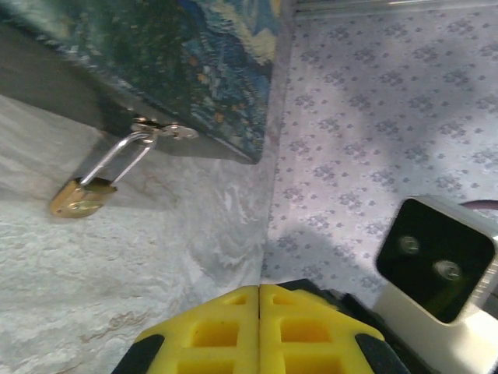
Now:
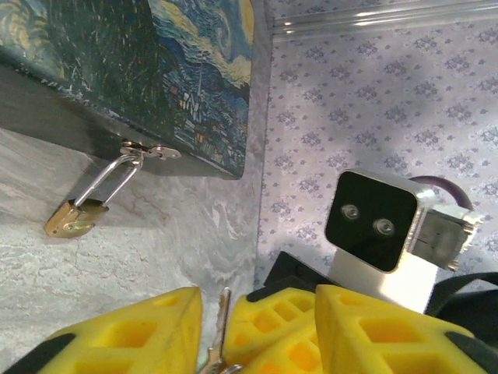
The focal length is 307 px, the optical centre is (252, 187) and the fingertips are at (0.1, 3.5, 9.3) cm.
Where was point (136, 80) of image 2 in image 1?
[151, 47]
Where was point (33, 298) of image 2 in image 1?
[36, 279]
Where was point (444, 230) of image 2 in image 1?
out of view
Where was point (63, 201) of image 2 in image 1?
[69, 178]
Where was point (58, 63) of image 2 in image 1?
[59, 17]
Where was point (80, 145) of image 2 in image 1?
[89, 118]
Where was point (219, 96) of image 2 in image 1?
[241, 72]
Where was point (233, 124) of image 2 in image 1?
[253, 104]
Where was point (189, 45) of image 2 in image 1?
[212, 11]
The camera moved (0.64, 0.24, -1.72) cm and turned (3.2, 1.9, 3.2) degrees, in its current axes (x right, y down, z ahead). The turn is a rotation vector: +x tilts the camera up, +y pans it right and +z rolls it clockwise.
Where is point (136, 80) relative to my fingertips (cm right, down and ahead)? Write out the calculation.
Same point in image 1: (151, 47)
Lens distortion: small
Without the rotation = (151, 47) rotated by (-3.2, -1.9, -3.2) degrees = (135, 72)
Parallax in y = 72 - 80 = -8 px, too small to triangulate
Estimated depth ≈ 14.1 cm
Right of the camera = (x - centre x) × depth / focal length = (136 - 252) × 14.1 / 307 = -5.3 cm
Down from the camera = (y - centre y) × depth / focal length = (80 - 187) × 14.1 / 307 = -4.9 cm
From the fingertips = (right, down, depth) - fingertips = (-5.3, -4.9, 14.1) - (0.1, 3.5, 9.3) = (-5.4, -8.4, 4.8) cm
Is that point where the fingertips would close? no
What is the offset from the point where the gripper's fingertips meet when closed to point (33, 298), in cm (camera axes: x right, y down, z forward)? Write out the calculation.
Same point in image 1: (36, 279)
Lens distortion: small
Without the rotation = (36, 279) rotated by (-3.2, -1.9, -3.2) degrees = (22, 313)
Parallax in y = 313 - 298 = 15 px
Pixels from centre = 313 - 187 = 126 px
Depth = (focal length × move down - pixels from centre × move ahead) / parallax = (307 × 0.24 - 126 × (-1.72)) / 15 = (73.68 - (-216.72)) / 15 = 290.4 / 15 = 19.4 cm
Right of the camera ≈ -14.1 cm
Down from the camera ≈ 7.1 cm
From the fingertips = (right, down, depth) - fingertips = (-14.1, 7.1, 19.4) - (0.1, 3.5, 9.3) = (-14.2, 3.6, 10.1) cm
Is that point where the fingertips would close? no
